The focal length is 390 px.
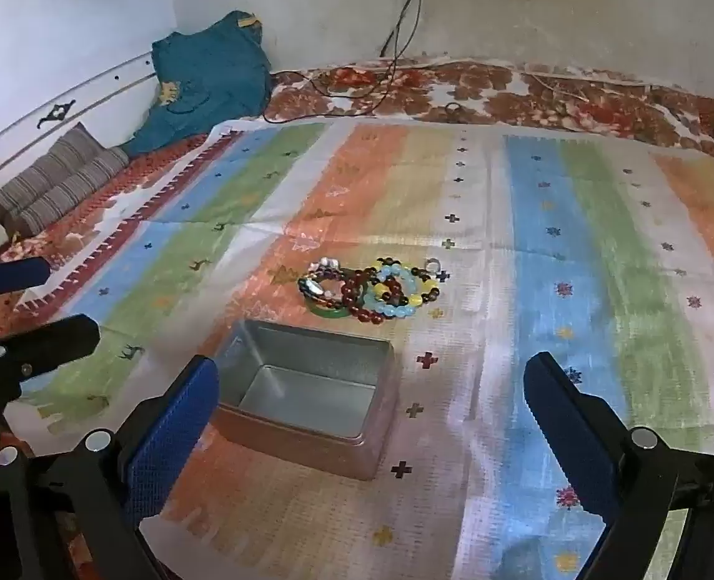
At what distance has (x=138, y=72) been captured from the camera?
99.9 centimetres

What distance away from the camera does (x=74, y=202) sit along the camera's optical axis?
2.330 ft

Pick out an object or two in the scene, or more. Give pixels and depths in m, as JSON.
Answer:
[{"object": "tin", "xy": [310, 398], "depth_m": 0.340}]

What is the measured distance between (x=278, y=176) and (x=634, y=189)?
0.64 meters

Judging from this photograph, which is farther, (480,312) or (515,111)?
(515,111)

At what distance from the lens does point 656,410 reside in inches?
10.39

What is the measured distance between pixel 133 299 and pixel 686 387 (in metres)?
0.66

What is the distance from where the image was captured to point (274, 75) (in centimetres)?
109.1

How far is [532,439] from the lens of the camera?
0.912ft

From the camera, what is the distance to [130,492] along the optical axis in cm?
6.3

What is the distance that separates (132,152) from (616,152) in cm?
118.9

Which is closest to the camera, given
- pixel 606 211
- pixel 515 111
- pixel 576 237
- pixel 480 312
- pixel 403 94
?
pixel 480 312

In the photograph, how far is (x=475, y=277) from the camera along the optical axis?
426 millimetres

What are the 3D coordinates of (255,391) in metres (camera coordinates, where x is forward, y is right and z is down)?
(0.349, -0.097, 0.097)

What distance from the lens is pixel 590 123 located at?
70.7cm

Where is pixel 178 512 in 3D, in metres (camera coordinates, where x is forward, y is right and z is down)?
(0.253, -0.147, 0.186)

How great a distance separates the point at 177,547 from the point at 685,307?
57.2 cm

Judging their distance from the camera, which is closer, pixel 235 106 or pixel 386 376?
pixel 386 376
